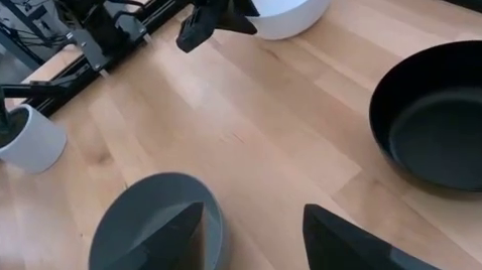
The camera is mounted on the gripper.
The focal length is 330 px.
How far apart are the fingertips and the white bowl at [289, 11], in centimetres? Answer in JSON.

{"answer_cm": 40.2}

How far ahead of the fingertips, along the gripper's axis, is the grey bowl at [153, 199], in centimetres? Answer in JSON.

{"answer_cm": 27.6}

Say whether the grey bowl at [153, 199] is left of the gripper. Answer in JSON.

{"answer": true}

